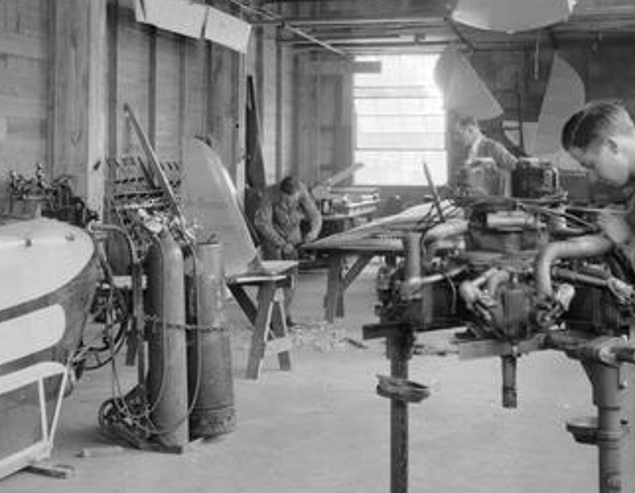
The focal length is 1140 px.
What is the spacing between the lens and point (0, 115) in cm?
754

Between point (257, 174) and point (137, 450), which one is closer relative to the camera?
point (137, 450)

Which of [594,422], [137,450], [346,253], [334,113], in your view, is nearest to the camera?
[594,422]

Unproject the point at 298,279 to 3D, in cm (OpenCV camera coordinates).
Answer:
(-20, 34, 1216)

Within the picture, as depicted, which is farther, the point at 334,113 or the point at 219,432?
the point at 334,113

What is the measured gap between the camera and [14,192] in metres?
7.68

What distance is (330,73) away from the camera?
661 inches

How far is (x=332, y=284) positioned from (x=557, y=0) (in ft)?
11.6

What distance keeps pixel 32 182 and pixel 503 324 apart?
5.32 m

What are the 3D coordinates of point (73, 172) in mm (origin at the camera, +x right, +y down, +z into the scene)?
(-1808, -548, 8379)

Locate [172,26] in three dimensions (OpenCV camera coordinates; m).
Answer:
(-1.23, -1.88, 9.64)

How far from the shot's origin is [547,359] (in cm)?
753

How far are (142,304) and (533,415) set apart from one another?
209 cm

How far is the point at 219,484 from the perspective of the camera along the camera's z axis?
4651 mm

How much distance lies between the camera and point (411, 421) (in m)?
5.68

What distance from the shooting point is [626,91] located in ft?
54.8

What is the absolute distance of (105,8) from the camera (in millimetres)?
8722

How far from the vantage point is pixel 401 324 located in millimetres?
3347

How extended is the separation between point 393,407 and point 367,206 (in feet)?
38.4

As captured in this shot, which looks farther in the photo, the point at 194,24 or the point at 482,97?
the point at 482,97

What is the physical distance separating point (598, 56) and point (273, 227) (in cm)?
840

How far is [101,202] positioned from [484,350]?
5.94 m

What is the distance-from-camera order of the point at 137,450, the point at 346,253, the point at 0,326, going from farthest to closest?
the point at 346,253 → the point at 137,450 → the point at 0,326
